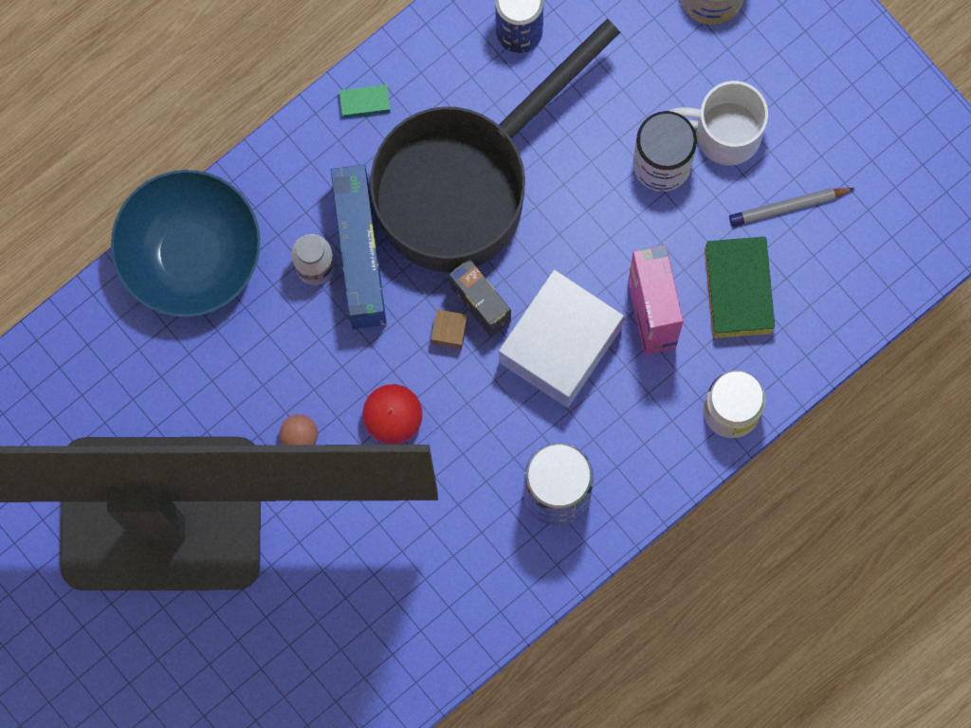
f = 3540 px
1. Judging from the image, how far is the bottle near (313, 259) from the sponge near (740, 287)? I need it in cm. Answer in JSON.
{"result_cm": 47}
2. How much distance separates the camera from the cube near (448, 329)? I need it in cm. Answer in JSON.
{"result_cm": 391}
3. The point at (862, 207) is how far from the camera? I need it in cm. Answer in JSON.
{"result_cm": 396}
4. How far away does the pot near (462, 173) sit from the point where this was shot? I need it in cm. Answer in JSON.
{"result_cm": 397}
